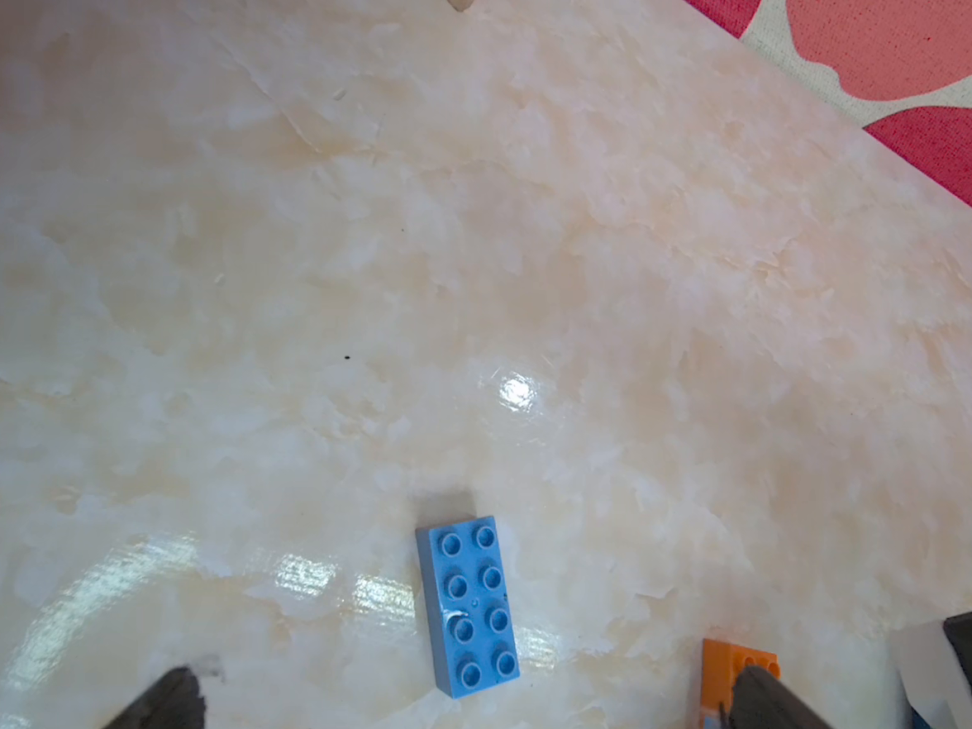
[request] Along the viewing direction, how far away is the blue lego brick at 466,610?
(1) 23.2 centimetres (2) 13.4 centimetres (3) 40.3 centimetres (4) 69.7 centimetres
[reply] 1
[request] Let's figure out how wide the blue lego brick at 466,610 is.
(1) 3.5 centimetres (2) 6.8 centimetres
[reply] 1
